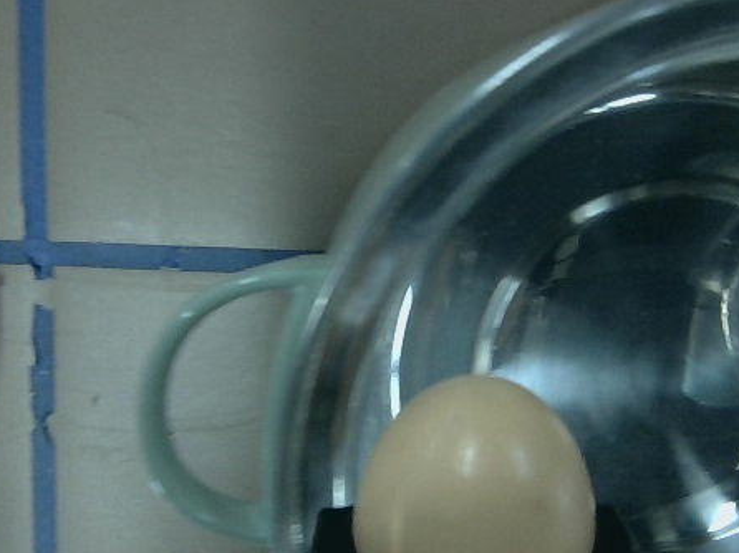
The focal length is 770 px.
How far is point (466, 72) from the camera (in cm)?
29.0
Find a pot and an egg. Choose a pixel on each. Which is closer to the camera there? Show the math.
Pot: pixel (656, 217), depth ~ 25.8 cm
Egg: pixel (476, 507), depth ~ 13.4 cm
Depths: 13.4 < 25.8
Closer: egg
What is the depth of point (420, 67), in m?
0.290
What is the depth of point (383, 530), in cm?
13.7
